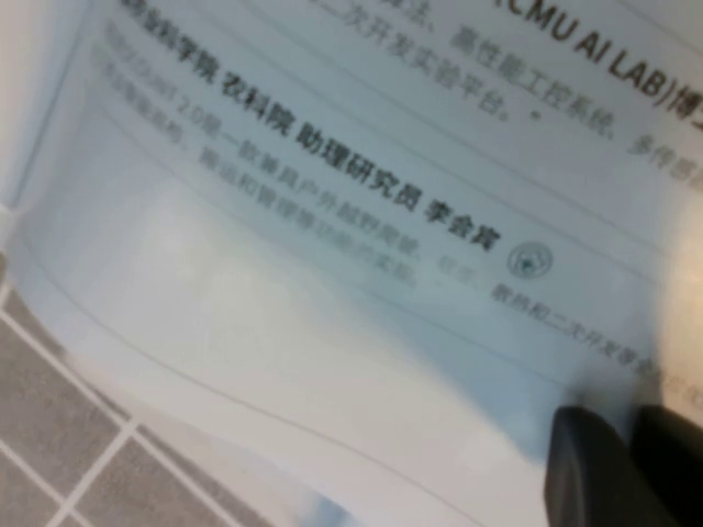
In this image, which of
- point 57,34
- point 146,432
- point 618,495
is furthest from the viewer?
point 146,432

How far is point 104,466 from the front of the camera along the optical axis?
0.192m

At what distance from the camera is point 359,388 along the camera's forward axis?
0.121m

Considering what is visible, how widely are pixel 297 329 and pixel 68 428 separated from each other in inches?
4.14

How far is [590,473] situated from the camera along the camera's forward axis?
91 mm

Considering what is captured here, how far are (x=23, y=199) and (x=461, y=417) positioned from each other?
10.7cm

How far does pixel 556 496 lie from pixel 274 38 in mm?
86

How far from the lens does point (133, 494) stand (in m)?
0.193

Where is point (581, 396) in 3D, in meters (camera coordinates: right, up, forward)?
(0.040, -0.020, 0.114)

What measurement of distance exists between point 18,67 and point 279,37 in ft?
0.227

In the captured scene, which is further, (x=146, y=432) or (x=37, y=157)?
(x=146, y=432)

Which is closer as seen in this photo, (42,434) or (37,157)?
(37,157)

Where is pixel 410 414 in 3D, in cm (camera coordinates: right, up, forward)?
(1.1, -2.5, 12.0)

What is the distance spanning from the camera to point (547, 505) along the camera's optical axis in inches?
4.52

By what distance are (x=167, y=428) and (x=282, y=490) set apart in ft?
0.116

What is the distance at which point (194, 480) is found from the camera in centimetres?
18.4

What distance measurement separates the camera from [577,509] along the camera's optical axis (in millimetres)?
87

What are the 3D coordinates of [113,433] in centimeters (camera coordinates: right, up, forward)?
(-6.6, -4.3, 18.7)

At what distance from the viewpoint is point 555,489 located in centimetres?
10.8

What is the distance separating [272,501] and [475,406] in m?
0.082

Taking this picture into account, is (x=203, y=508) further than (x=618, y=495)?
Yes

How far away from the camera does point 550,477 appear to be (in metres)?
0.112

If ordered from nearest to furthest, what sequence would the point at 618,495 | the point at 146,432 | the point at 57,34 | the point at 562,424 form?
the point at 618,495 < the point at 562,424 < the point at 57,34 < the point at 146,432
